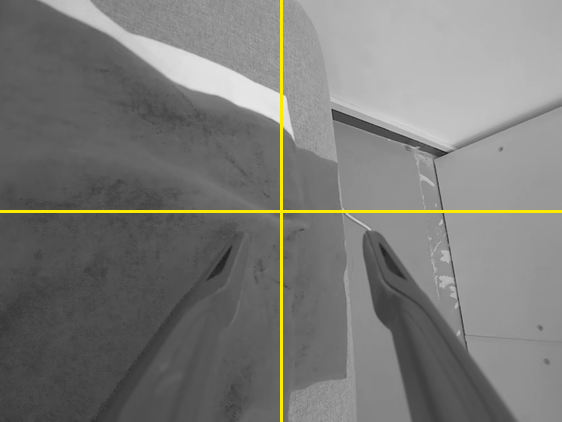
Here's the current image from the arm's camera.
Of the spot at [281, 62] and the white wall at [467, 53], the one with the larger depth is the white wall at [467, 53].
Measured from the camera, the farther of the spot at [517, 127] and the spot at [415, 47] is the spot at [517, 127].
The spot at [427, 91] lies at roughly 25.7 inches from the camera.
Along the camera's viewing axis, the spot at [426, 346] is 2.4 inches out.
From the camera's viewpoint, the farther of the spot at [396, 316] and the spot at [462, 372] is the spot at [396, 316].
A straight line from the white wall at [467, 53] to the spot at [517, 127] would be 15.3 inches long.
